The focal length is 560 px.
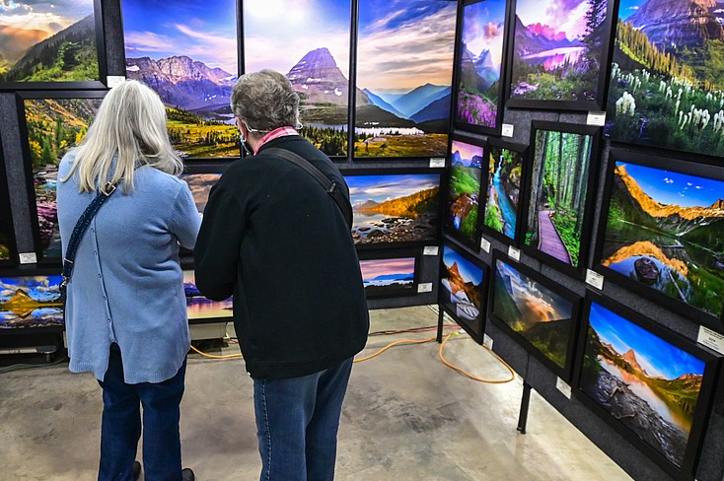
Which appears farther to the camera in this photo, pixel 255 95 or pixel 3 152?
pixel 3 152

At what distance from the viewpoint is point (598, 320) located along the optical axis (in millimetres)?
2118

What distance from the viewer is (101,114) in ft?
5.35

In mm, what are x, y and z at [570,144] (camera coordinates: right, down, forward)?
(785, -366, 2214)

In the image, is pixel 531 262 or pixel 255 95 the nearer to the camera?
pixel 255 95

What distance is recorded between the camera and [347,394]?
2.90 metres

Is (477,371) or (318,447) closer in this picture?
(318,447)

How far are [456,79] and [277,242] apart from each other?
7.12 ft

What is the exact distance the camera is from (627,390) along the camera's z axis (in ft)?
6.62

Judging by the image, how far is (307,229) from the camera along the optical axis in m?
1.42

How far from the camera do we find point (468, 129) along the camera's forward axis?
10.2 ft

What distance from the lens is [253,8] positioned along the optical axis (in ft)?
9.56

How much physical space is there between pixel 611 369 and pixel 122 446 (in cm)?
179

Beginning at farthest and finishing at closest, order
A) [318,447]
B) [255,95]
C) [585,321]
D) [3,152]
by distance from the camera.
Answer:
[3,152] > [585,321] > [318,447] > [255,95]

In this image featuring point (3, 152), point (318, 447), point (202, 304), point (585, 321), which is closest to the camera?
point (318, 447)

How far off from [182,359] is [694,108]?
175 cm

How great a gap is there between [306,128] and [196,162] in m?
0.64

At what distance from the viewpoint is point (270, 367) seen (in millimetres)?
1449

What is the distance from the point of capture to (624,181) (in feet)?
6.42

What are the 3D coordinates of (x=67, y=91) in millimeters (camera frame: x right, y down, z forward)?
(-1508, -763, 2711)

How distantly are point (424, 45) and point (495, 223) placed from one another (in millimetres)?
1128

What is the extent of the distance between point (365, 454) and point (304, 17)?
88.8 inches

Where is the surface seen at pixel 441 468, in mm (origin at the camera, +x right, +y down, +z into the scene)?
(329, 976, 2399)
